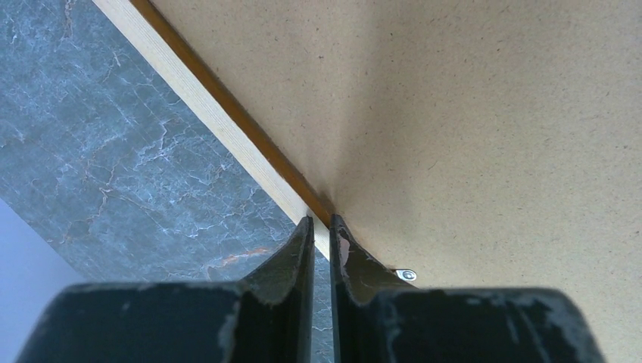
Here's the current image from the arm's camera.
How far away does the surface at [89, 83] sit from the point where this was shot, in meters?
0.176 meters.
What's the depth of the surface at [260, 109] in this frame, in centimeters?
13.8 centimeters.
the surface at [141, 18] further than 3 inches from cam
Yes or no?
Yes.
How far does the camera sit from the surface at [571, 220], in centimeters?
12.0 centimeters.
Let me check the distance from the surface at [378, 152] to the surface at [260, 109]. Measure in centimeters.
5.3 centimeters.
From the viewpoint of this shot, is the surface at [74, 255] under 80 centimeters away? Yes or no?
Yes.
